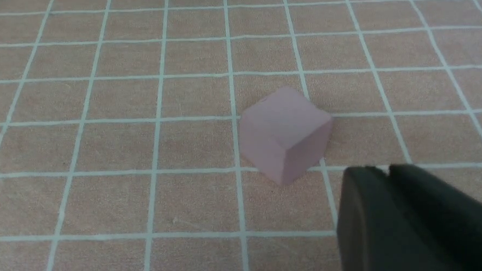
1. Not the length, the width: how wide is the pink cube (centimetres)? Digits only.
5.0
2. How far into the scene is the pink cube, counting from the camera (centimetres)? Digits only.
25.2
